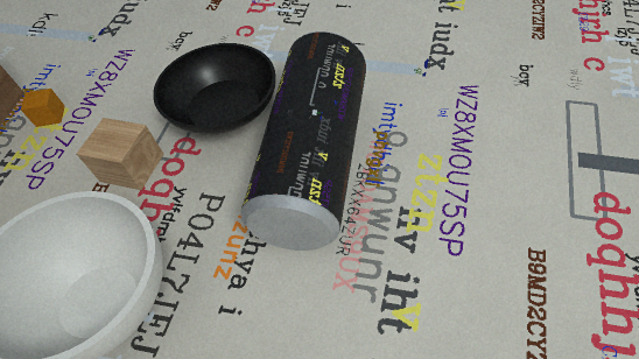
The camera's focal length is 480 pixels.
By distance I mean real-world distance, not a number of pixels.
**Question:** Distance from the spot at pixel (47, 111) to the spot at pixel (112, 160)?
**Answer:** 9.5 centimeters

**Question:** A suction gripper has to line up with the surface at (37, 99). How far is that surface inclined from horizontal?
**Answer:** 0°

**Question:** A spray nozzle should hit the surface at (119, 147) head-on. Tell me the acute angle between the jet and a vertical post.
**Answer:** 1°

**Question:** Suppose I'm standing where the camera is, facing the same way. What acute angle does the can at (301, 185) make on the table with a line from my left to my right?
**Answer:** 80°

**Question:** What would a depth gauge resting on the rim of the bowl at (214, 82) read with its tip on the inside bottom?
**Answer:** 2.0 centimeters

